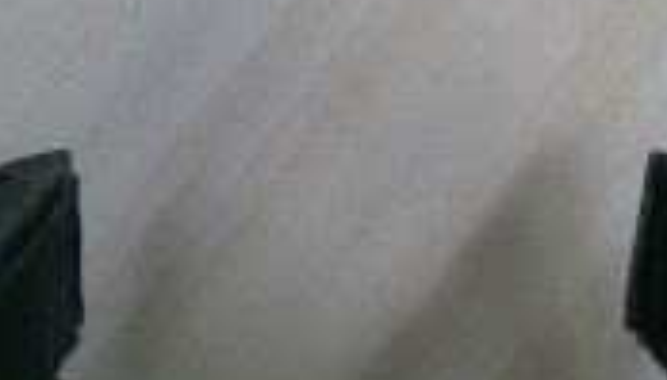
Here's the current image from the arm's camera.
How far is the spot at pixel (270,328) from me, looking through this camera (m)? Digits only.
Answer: 0.121
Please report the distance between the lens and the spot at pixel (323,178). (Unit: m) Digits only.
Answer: 0.124
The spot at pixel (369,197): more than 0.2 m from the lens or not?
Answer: nope
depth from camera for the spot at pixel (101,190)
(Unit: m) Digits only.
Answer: 0.123
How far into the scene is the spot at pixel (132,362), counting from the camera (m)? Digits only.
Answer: 0.120
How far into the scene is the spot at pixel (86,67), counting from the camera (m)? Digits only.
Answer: 0.124
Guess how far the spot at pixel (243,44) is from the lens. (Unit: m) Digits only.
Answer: 0.125
